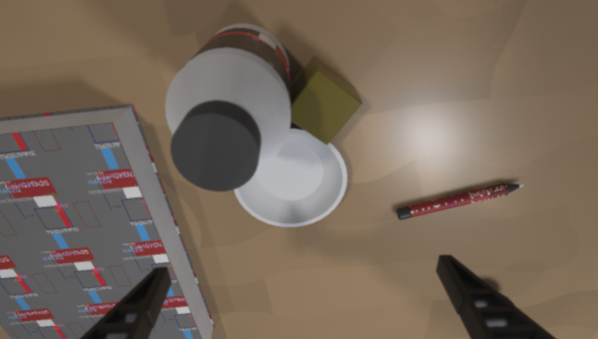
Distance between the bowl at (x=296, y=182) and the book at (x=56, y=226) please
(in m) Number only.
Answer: 0.162
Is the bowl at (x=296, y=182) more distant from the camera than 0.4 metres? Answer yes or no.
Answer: No
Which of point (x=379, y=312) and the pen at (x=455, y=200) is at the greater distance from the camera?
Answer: point (x=379, y=312)
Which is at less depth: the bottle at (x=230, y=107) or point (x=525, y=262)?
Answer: bottle at (x=230, y=107)
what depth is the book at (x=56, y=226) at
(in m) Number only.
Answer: 0.233
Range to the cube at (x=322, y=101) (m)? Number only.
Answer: 0.196
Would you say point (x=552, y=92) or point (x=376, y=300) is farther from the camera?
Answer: point (x=376, y=300)
